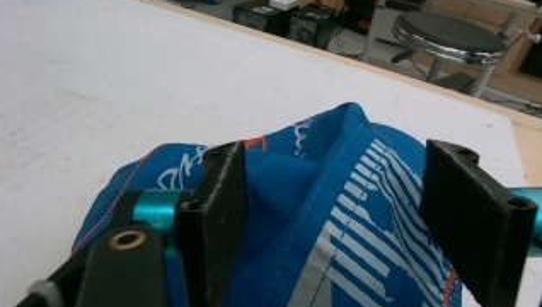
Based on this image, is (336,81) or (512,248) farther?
(336,81)

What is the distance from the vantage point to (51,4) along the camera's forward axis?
469mm

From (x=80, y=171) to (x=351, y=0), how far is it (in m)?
2.902

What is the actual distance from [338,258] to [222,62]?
0.348 m

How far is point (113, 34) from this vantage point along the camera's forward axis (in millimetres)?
420

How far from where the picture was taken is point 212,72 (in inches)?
14.94

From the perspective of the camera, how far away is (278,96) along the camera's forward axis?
0.357 metres

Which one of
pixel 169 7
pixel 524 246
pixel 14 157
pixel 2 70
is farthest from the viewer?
pixel 169 7

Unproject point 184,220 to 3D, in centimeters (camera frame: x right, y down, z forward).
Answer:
(-1.6, 1.2, 6.9)

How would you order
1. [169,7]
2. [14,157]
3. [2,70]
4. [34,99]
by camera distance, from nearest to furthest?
[14,157], [34,99], [2,70], [169,7]

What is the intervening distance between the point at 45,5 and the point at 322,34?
61.10 inches

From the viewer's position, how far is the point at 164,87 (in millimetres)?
339

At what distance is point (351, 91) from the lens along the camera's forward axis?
391mm

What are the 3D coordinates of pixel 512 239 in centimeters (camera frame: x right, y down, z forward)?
(4.5, 1.6, 6.5)

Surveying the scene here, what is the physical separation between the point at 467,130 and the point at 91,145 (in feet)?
1.096

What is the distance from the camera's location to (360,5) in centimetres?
276.3

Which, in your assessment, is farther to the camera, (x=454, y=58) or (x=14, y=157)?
(x=454, y=58)

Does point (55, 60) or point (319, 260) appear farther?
point (55, 60)

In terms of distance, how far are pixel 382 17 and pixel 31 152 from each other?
1.848 meters

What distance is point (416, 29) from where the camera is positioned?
97.6 cm

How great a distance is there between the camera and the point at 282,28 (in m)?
1.753

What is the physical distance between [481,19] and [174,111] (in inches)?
94.68

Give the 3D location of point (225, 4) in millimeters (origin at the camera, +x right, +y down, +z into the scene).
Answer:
(-356, -1198, 3005)
